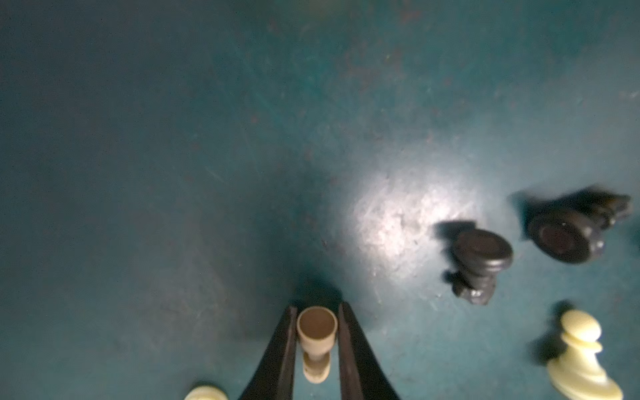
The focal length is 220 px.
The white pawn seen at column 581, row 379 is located 4.4 inches from the end effector's fingertips.
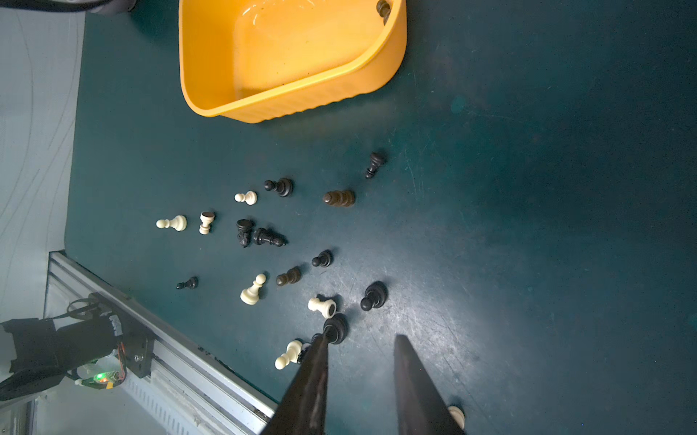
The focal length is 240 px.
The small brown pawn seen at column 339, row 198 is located 6.1 inches from the end effector's fingertips.
